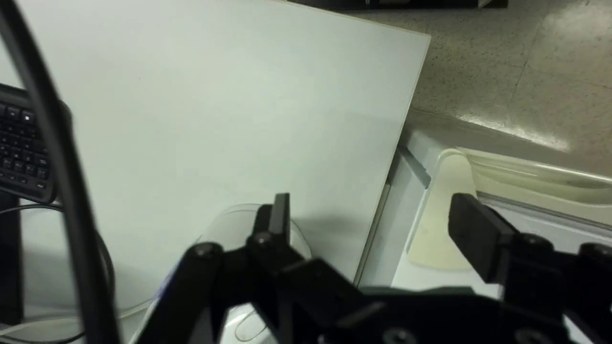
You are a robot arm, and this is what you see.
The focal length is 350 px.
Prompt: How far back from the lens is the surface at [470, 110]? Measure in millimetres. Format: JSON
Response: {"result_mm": 1086}

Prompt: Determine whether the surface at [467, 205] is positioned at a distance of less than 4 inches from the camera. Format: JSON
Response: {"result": false}

